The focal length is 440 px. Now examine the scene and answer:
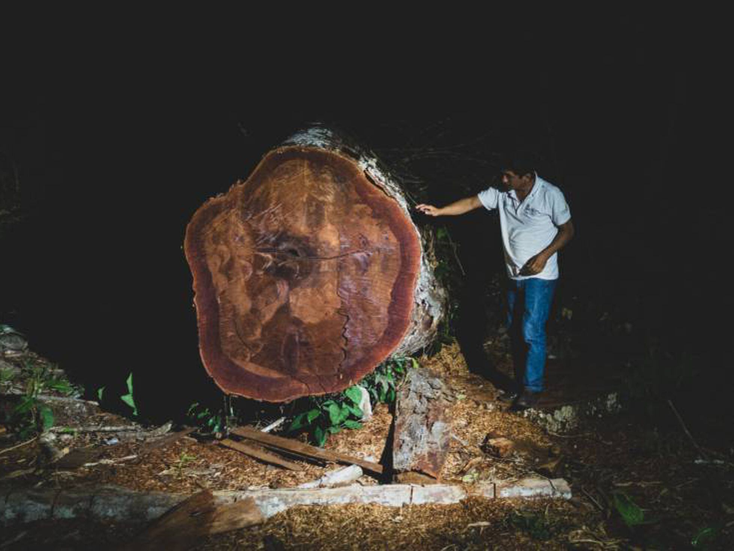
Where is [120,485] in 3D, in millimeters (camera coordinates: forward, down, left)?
(2348, 1111, 1308)

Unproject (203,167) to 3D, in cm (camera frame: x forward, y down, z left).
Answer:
(377, -91, 139)

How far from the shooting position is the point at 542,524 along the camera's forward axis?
1.99m

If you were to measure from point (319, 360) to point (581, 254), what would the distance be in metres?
3.08

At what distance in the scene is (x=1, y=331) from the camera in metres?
3.63

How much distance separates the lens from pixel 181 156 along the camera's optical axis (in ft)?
13.4

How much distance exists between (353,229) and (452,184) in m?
2.05

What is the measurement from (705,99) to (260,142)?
14.7ft

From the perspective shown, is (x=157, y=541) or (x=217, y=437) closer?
(x=157, y=541)

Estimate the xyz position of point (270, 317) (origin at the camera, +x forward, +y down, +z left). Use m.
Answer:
(2.19, 0.21, 0.48)

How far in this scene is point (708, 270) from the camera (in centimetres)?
393

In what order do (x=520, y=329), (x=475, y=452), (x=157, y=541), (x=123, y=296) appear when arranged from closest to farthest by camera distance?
(x=157, y=541), (x=475, y=452), (x=520, y=329), (x=123, y=296)

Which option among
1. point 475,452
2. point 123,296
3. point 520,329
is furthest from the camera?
point 123,296

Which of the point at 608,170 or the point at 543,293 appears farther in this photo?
the point at 608,170

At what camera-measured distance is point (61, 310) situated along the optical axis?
393 cm

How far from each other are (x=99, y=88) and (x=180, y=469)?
12.9 feet

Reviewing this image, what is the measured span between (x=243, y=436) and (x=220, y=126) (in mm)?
2684

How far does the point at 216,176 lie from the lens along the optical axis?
3164 millimetres

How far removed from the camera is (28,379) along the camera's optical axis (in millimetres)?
3324

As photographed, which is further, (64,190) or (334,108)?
(64,190)

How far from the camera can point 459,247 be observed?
4059 mm

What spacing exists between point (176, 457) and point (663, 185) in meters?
4.90

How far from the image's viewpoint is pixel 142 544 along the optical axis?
1911 millimetres
